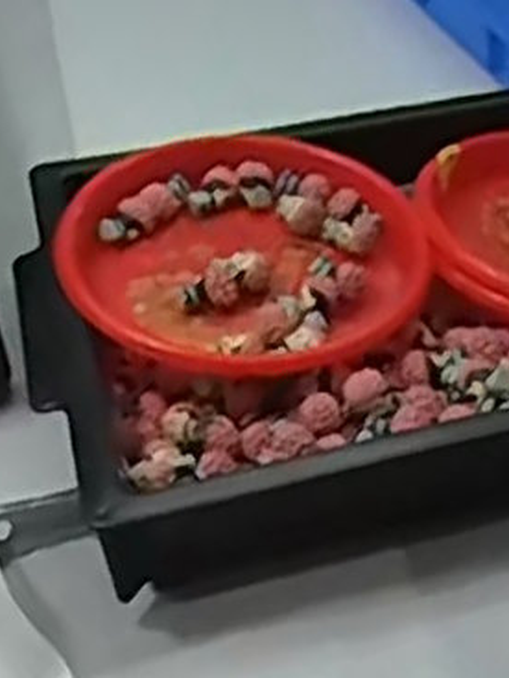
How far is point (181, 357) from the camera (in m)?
0.609
